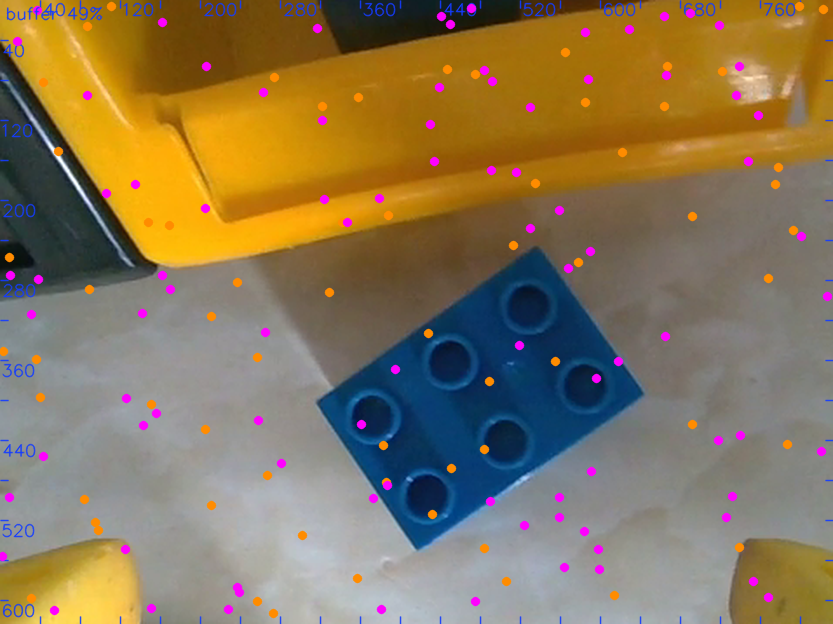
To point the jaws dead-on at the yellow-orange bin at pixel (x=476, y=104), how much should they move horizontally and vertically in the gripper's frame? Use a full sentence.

The sideways and vertical offset from the gripper's axis to the yellow-orange bin at pixel (x=476, y=104) is 0.2 in right and 2.2 in up.

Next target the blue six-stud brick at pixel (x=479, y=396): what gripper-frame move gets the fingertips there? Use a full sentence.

Reaching the blue six-stud brick at pixel (x=479, y=396) means the fingers travel 0.3 in right, 0.3 in up and 1.2 in forward.

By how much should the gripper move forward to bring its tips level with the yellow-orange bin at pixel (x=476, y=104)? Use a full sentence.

Ignoring sideways offset, the yellow-orange bin at pixel (x=476, y=104) is ahead of the fingertips along the gripper's axis by 1.3 in.

